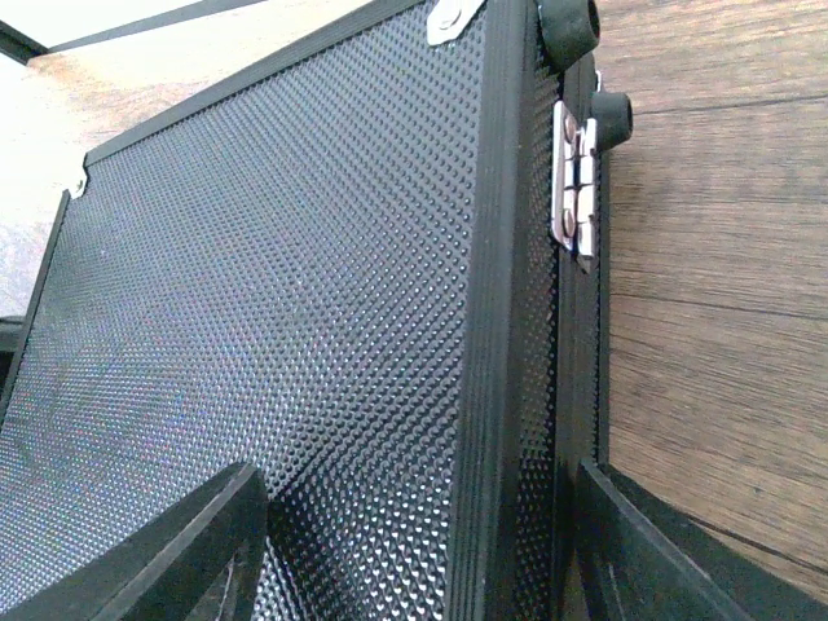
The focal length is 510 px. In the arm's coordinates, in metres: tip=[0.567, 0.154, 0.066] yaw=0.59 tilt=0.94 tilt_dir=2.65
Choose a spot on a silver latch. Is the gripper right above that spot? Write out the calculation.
Silver latch: pixel (573, 142)
Where the gripper would land: (419, 492)
Offset right in the picture ≈ 0.036 m
Offset up in the picture ≈ 0.066 m
Picture right, in the arm's axes = (cos(yaw), sin(yaw)) = (cos(0.59), sin(0.59)) = (0.831, 0.556)
Picture up, in the arm's axes = (-sin(yaw), cos(yaw)) = (-0.556, 0.831)
Move = offset right · picture right + offset up · picture up = 0.036 · (0.831, 0.556) + 0.066 · (-0.556, 0.831) = (-0.007, 0.075) m
Goal = tip + move = (0.567, 0.154) + (-0.007, 0.075) = (0.560, 0.229) m
Length of the move = √((-0.007)² + 0.075²) = 0.075 m
Lined up (within 0.02 m)? 0.075 ≥ 0.02, so no
